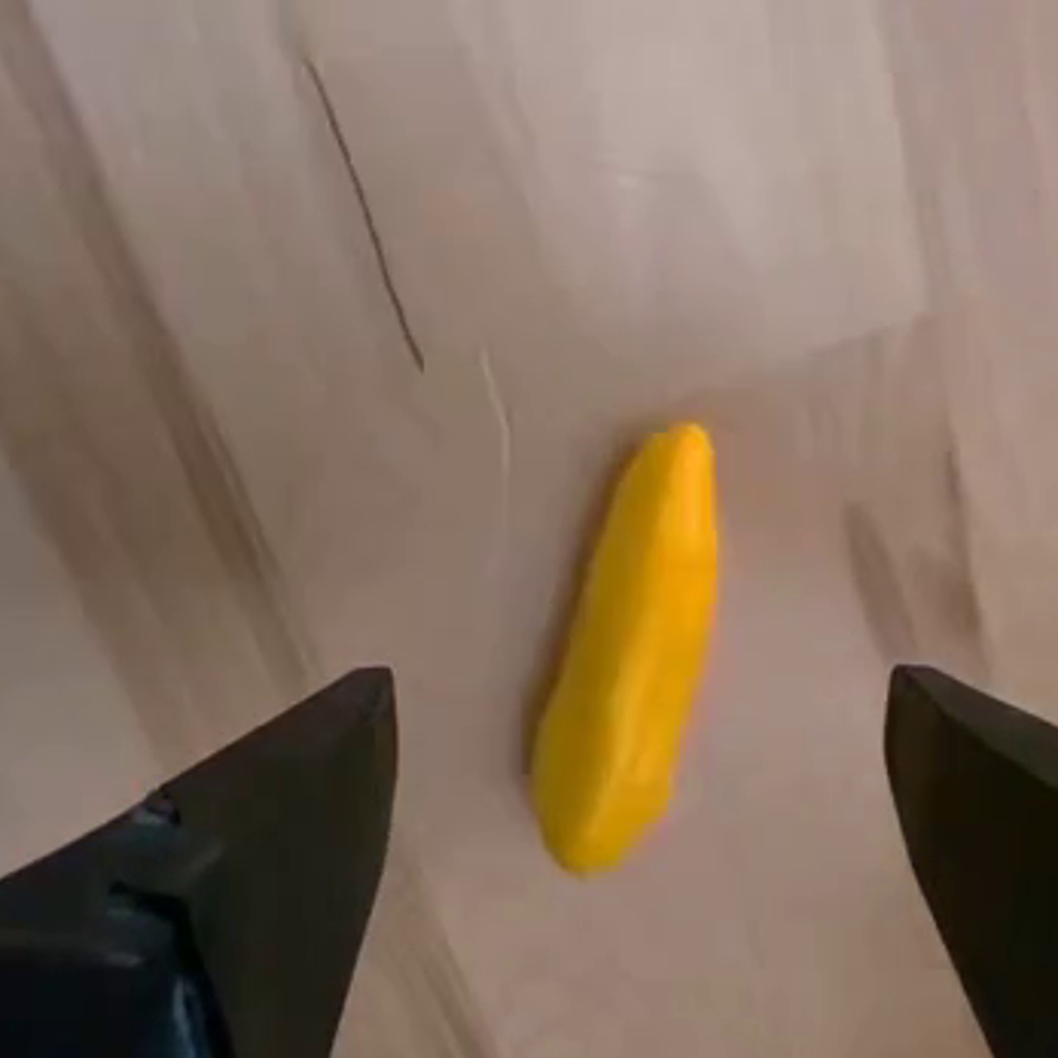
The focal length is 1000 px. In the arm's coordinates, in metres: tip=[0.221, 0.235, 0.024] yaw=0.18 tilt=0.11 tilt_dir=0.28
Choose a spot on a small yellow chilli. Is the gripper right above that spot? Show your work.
Small yellow chilli: pixel (635, 654)
Going straight down, the gripper lands at: (629, 616)
Offset right in the picture ≈ 0.001 m
Offset up in the picture ≈ -0.005 m
Picture right, in the arm's axes = (cos(yaw), sin(yaw)) = (cos(0.18), sin(0.18)) = (0.984, 0.179)
Picture up, in the arm's axes = (-sin(yaw), cos(yaw)) = (-0.179, 0.984)
Move = offset right · picture right + offset up · picture up = 0.001 · (0.984, 0.179) + (-0.005) · (-0.179, 0.984) = (0.002, -0.005) m
Target = tip + move = (0.221, 0.235) + (0.002, -0.005) = (0.223, 0.230) m
Length of the move = √(0.002² + (-0.005)²) = 0.005 m
Lined up (within 0.02 m)? 0.005 < 0.02, so yes
